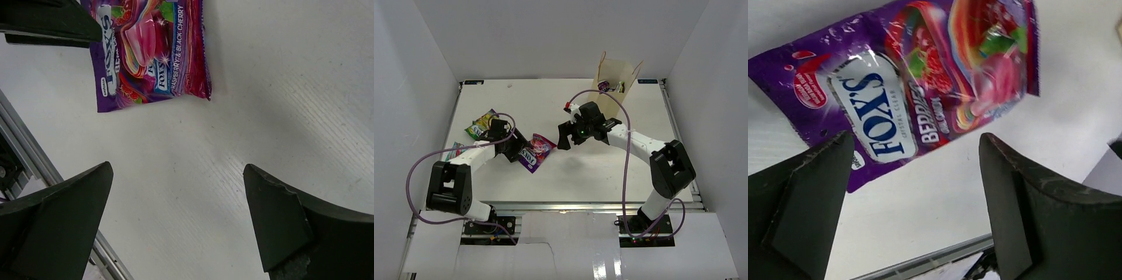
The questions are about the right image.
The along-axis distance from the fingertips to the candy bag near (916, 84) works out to 2.3 cm.
